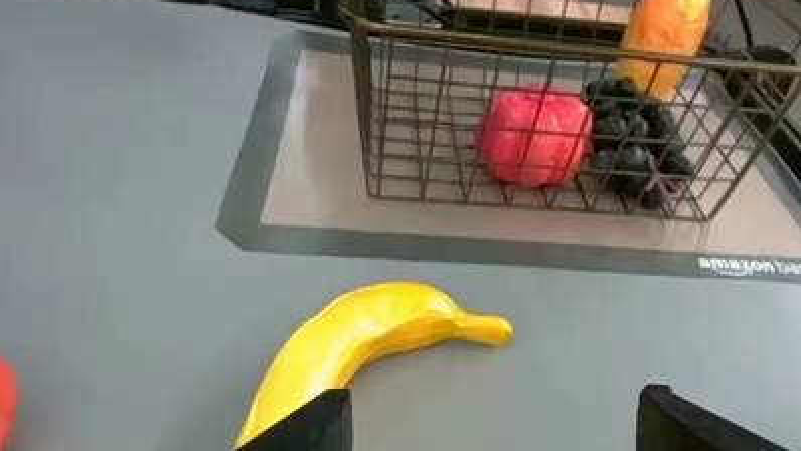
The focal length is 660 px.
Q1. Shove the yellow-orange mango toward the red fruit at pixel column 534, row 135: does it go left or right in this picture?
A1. left

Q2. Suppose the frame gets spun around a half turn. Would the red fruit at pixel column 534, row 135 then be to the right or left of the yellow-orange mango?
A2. right

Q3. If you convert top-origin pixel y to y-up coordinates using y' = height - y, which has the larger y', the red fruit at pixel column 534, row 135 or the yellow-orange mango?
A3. the yellow-orange mango

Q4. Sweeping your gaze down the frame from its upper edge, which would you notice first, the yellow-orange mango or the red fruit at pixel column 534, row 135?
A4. the yellow-orange mango

